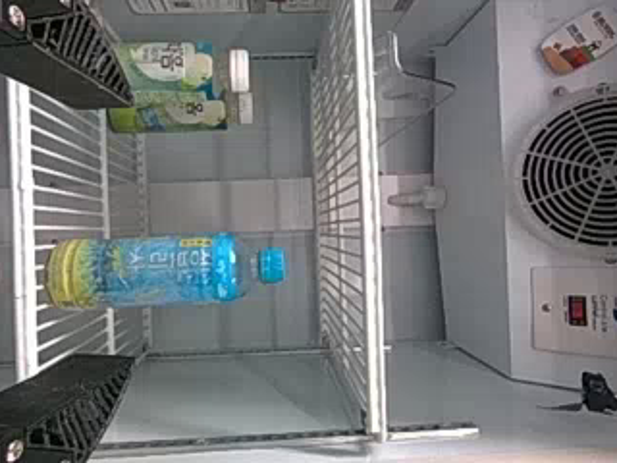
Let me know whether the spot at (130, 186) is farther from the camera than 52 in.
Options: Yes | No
No
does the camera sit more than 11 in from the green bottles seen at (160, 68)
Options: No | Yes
Yes
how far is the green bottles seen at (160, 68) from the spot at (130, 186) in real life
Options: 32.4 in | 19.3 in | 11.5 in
11.5 in
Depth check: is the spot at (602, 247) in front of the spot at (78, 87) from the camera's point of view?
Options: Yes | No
No
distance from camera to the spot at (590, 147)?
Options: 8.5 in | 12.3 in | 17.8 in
17.8 in
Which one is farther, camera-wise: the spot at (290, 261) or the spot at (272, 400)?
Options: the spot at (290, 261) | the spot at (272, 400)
the spot at (290, 261)
